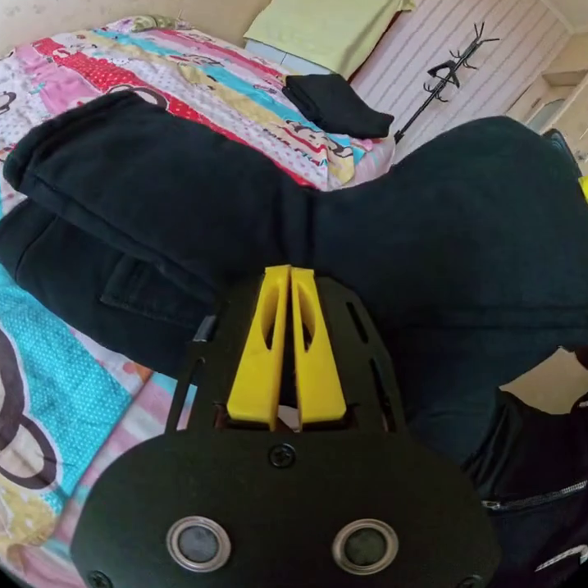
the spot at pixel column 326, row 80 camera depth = 57.8 cm
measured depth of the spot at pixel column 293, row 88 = 56.1 cm
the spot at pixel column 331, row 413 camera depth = 6.3 cm
